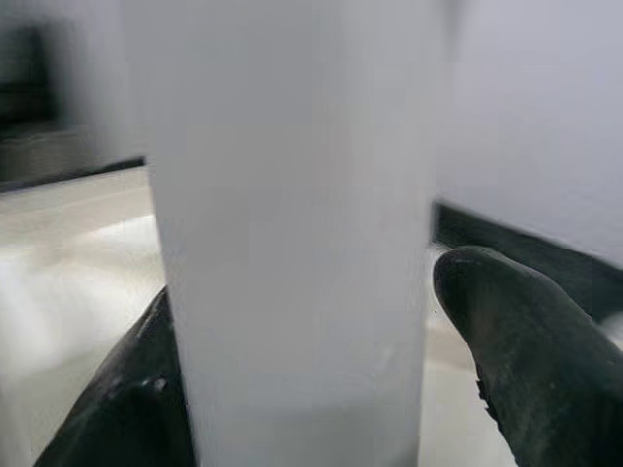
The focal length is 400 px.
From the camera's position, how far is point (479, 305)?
77 millimetres

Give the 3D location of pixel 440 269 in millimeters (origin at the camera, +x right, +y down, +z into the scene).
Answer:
(30, 9, 91)

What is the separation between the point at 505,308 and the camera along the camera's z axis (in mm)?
69

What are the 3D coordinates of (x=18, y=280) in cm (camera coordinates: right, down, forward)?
(-21.8, 3.9, 29.3)

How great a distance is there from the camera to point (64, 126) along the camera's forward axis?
2.738ft

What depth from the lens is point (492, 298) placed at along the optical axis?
0.074 meters

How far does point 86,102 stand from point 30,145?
15.3 cm

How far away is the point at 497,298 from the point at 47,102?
976 mm

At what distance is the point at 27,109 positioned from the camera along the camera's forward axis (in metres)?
0.796

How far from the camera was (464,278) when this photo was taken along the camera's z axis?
0.272ft

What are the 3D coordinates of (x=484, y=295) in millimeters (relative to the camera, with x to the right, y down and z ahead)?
(34, 13, 76)

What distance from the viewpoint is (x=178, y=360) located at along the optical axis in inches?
2.37

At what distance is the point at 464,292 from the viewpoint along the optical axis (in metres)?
0.082

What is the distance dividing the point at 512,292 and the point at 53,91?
0.981m

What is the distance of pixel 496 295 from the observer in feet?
0.239
